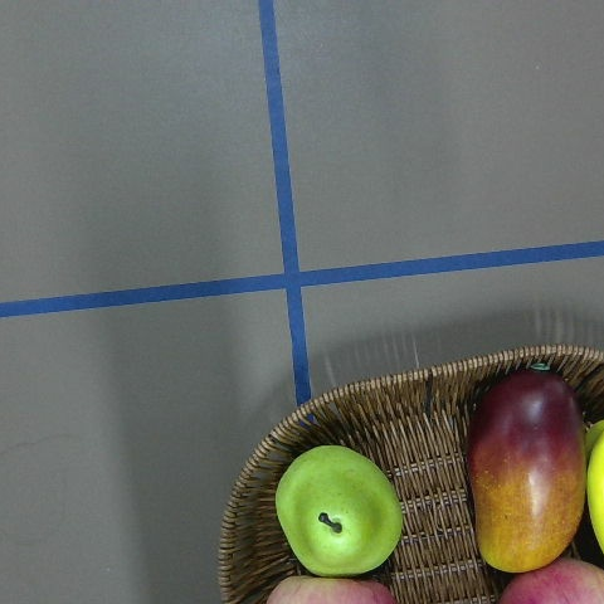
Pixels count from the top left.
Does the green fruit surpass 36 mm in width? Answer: yes
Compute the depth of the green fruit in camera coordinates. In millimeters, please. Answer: Depth: 315 mm.
